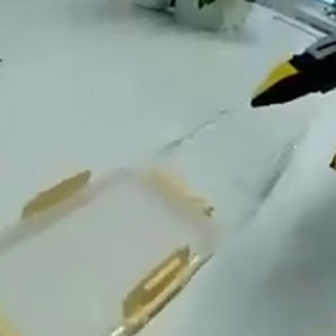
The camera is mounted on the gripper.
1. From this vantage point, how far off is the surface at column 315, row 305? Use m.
The estimated depth of the surface at column 315, row 305 from the camera is 0.239 m.
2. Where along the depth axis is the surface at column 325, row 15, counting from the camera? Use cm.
The surface at column 325, row 15 has a depth from the camera of 376.5 cm.
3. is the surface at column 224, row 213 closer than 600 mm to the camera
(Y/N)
Y
